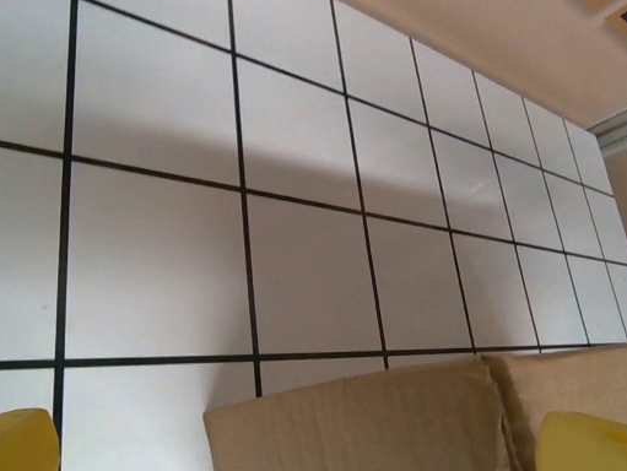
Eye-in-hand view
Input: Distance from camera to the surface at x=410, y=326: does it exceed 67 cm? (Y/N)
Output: N
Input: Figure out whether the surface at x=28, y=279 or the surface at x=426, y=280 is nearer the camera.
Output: The surface at x=28, y=279
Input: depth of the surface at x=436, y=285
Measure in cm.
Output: 37.9 cm
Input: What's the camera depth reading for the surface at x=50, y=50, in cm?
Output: 24.7 cm
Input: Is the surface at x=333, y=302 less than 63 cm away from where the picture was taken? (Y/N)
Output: Y
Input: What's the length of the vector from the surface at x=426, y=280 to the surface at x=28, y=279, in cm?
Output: 27.1 cm
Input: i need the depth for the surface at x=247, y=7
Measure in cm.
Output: 34.9 cm
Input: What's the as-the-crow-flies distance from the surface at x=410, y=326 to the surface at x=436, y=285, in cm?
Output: 5.0 cm
